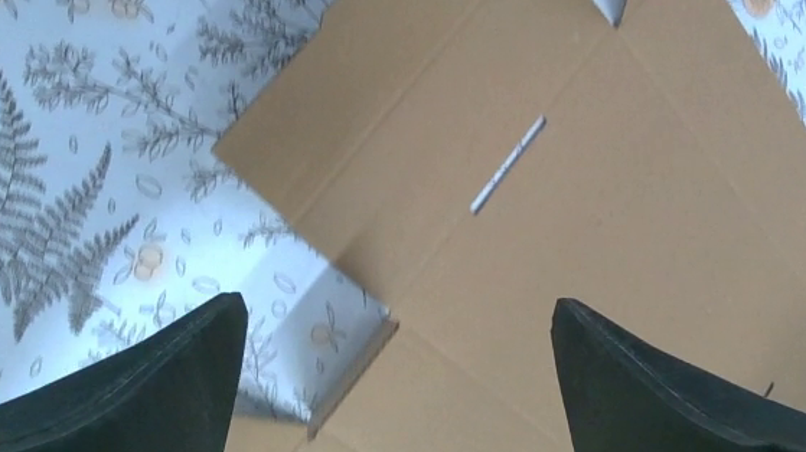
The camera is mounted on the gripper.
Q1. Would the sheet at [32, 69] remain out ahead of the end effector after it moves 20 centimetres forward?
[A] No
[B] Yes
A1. [A]

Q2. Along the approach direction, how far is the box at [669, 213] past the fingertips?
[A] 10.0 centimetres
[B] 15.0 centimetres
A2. [B]

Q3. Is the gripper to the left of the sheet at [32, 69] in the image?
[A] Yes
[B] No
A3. [B]

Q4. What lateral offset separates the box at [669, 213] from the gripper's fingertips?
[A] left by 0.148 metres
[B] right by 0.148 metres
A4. [B]

